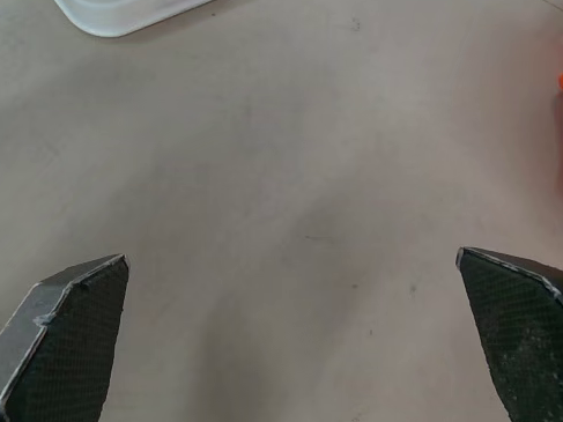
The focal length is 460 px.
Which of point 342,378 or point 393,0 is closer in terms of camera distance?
point 342,378

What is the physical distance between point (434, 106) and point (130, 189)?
0.440 feet

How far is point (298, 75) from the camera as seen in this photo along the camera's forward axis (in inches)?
7.82

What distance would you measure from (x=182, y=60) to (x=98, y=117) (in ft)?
0.147

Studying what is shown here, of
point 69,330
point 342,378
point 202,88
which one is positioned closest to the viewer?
point 69,330

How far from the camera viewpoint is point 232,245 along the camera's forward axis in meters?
0.152

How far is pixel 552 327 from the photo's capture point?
0.073 m

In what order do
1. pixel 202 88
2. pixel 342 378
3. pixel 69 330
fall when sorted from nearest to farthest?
1. pixel 69 330
2. pixel 342 378
3. pixel 202 88

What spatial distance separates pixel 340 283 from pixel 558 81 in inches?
6.50

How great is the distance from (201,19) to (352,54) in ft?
0.232

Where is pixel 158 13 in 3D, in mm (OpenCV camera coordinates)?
(-51, -82, 187)

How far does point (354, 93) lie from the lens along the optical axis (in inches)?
7.86

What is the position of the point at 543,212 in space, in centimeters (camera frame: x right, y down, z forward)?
(10.2, 0.0, 18.4)

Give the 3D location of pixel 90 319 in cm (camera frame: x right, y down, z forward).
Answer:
(-3.4, 1.9, 7.8)

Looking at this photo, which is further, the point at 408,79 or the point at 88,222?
the point at 408,79

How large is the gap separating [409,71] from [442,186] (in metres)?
0.064

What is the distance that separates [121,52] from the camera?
187 mm

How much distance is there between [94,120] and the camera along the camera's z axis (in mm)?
167

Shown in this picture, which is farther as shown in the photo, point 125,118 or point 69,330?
point 125,118

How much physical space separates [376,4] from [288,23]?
0.053 metres

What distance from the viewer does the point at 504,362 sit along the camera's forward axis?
0.086 meters

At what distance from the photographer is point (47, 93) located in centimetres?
17.1

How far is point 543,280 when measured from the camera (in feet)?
0.251
